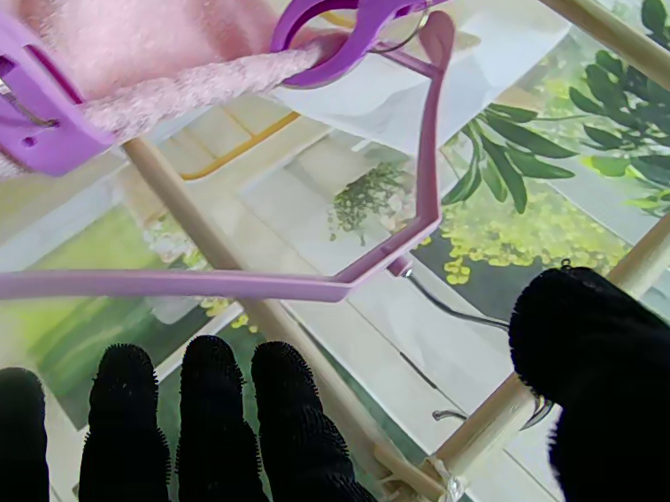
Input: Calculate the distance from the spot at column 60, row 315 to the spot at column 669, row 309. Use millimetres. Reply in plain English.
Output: About 577 mm, straight-line.
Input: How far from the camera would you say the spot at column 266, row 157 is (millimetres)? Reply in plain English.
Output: Estimated at 532 mm.
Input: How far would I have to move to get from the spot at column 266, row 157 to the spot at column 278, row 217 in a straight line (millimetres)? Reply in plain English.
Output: 78 mm or so.
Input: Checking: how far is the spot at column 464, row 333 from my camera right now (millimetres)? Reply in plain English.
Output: Somewhere near 474 mm.
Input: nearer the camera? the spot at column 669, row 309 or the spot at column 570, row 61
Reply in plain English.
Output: The spot at column 669, row 309, by the look of it.
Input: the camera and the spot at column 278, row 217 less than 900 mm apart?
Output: Yes.
